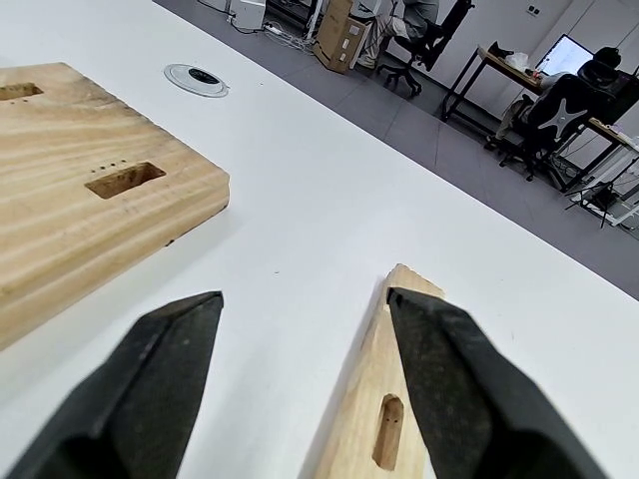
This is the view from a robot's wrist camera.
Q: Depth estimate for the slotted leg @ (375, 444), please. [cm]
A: Roughly 13.0 centimetres
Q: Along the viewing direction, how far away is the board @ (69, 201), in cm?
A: Roughly 13.5 centimetres
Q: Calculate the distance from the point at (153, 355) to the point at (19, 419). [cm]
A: Roughly 9.3 centimetres
